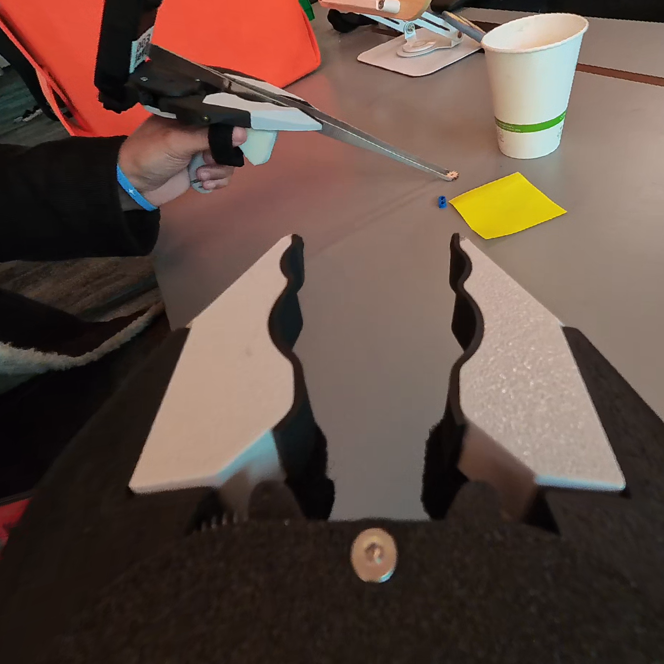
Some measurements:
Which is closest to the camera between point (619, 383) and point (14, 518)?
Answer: Point (619, 383).
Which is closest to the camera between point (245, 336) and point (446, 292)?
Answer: Point (245, 336).
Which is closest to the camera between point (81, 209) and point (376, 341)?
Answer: Point (376, 341).
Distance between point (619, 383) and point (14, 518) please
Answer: 34.6 centimeters.
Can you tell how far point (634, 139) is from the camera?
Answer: 33.7 centimeters.
